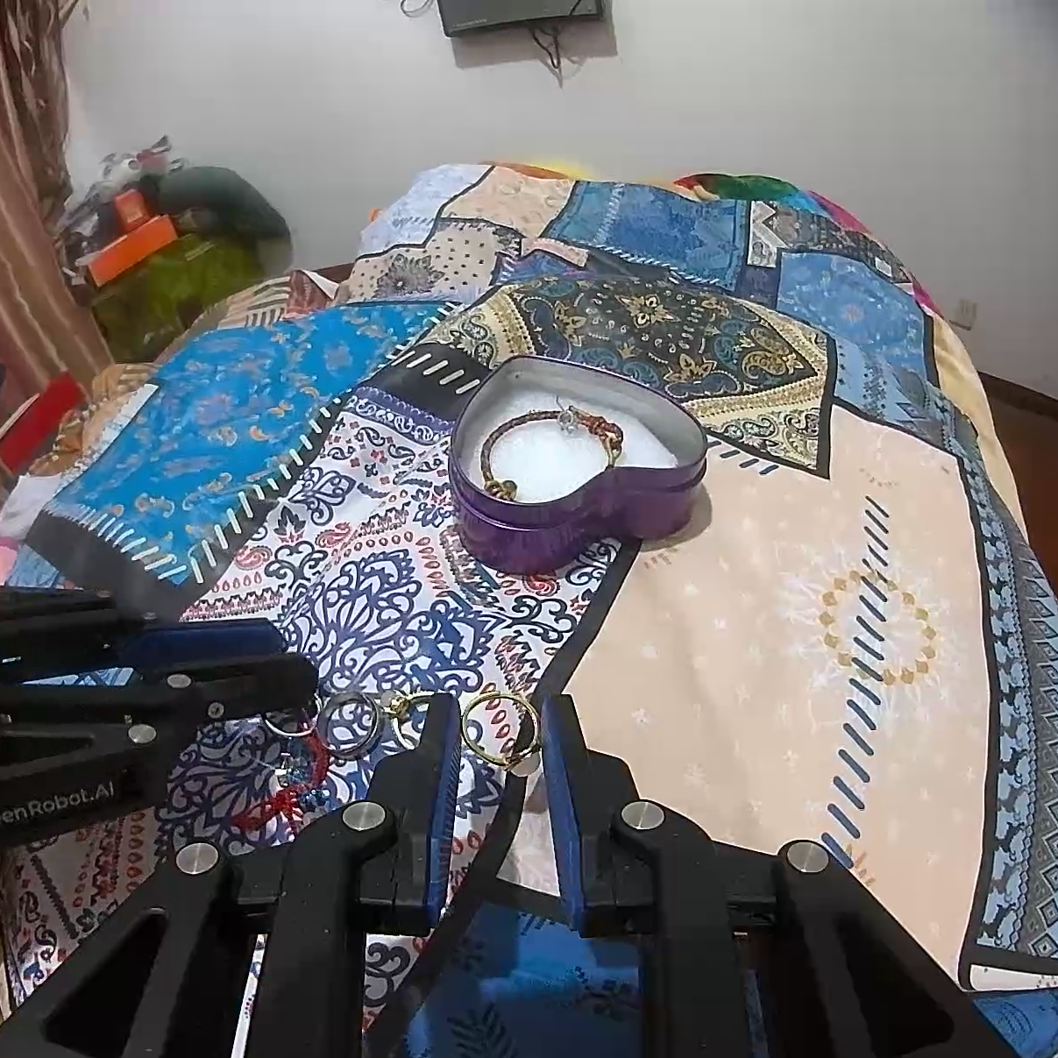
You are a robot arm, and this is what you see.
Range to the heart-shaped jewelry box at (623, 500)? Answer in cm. about 19.0 cm
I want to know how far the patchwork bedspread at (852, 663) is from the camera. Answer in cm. about 16.3 cm
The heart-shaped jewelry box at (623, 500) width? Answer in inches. about 3.6 in
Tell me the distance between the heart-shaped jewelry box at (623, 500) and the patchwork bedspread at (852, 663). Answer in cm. about 10.5 cm
